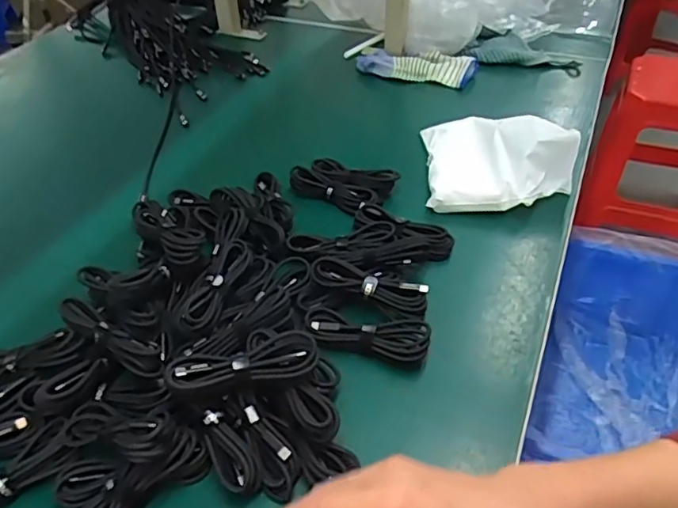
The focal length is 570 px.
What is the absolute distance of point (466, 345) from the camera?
0.543 meters

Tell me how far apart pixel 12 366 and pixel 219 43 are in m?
0.732

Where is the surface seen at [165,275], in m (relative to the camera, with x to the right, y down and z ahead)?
(-0.161, 0.020, 0.529)

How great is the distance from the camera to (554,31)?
1092mm

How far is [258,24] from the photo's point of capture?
1.108 metres

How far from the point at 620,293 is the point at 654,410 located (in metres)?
0.292

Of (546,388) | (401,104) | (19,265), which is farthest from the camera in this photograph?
(546,388)

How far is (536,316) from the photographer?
53.3cm

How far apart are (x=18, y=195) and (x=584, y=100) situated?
2.651ft

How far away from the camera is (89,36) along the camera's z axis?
1111mm

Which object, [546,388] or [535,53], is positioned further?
[546,388]

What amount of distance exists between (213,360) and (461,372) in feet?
0.821

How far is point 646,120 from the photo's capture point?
1.602 meters

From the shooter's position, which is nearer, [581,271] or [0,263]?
[0,263]

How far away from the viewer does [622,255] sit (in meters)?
1.397

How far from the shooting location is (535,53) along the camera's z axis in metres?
0.984

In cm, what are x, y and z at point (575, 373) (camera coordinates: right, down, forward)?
(57.3, 29.1, 138.1)

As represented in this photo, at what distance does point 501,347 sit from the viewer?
529 mm

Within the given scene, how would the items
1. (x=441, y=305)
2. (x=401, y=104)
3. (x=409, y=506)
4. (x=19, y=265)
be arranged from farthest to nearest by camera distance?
1. (x=401, y=104)
2. (x=19, y=265)
3. (x=441, y=305)
4. (x=409, y=506)

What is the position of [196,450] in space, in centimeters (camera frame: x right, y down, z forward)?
(-10.6, 14.7, 42.5)

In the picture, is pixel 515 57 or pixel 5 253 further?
pixel 515 57

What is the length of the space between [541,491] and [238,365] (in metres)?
0.220

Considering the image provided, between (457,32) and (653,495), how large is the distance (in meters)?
0.785
